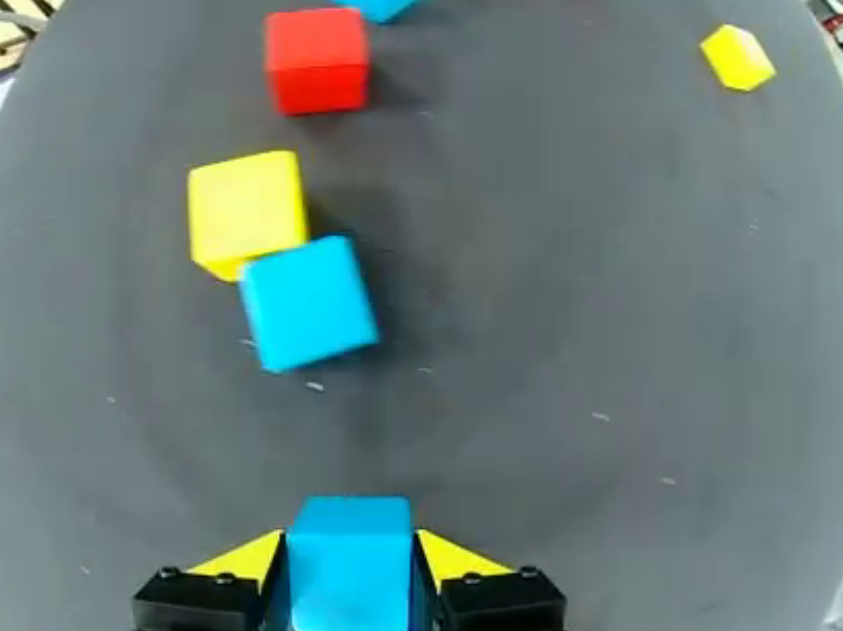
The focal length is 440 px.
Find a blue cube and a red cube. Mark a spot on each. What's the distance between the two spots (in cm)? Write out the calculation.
Blue cube: pixel (303, 294), depth: about 11.2 cm
Red cube: pixel (317, 56), depth: about 11.0 cm
Gap in the image plane: about 8.0 cm
Depth gap = 11.2 - 11.0 = 0.2 cm
Straight-line distance = sqrt(gap in the image plane^2 + depth gap^2) = sqrt(8.0^2 + 0.2^2) = 8.0 cm
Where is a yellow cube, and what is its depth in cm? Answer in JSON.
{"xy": [243, 201], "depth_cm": 11.0}
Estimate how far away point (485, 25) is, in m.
0.139
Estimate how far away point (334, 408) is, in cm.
14.5
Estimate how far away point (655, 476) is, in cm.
15.0
